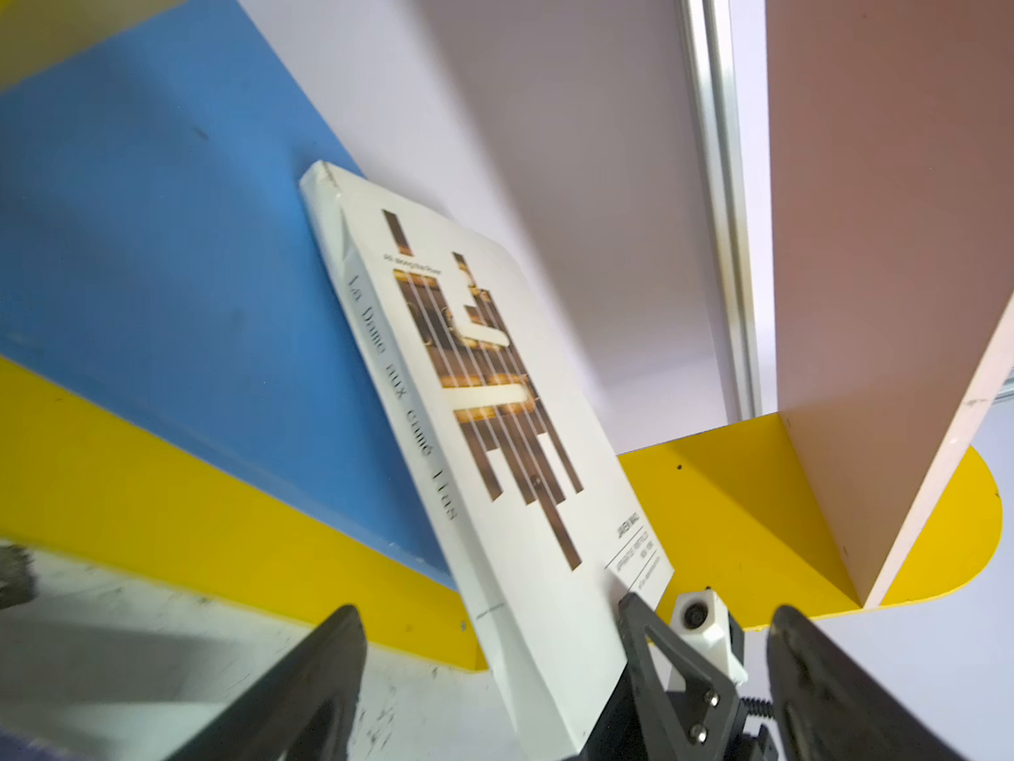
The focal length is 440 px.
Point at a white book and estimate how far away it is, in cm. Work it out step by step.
Location: (550, 544)
Opposite edges: (409, 200), (611, 691)
Size in pixels = √((611 − 409)² + (691 − 200)²) = 531 px
True size ≈ 27.2 cm
Depth = focal length × true size ÷ size in pixels = 440 × 27.2 ÷ 531 = 22.5 cm
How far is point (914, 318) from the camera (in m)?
0.18
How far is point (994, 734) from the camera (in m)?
0.48
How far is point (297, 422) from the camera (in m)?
0.19
